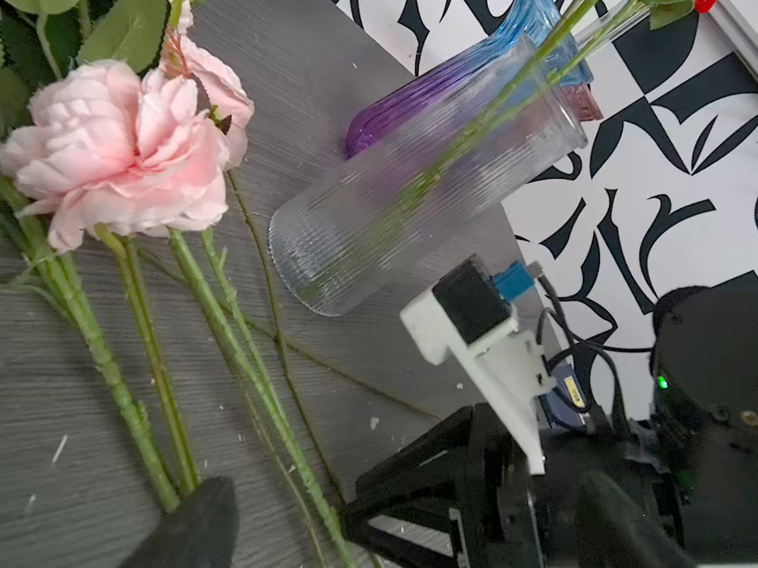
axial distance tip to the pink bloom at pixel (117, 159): 9 centimetres
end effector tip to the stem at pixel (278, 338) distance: 20 centimetres
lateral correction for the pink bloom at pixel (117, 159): Left
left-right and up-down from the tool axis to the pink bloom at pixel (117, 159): Left by 9 centimetres, then up by 4 centimetres
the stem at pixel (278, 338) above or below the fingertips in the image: Above
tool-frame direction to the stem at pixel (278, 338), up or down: Down
